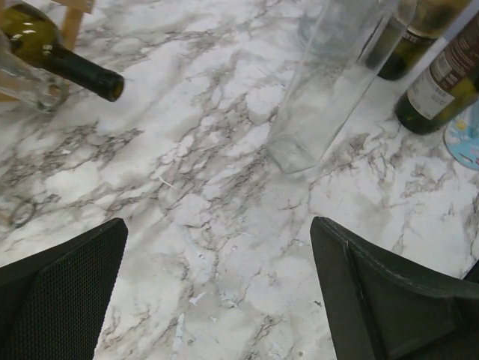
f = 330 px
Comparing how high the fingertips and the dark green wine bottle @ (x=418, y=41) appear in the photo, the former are lower.
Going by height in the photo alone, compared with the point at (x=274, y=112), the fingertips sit lower.
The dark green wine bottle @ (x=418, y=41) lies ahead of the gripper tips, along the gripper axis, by 348 millimetres.
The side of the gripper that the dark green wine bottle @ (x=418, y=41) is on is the right.
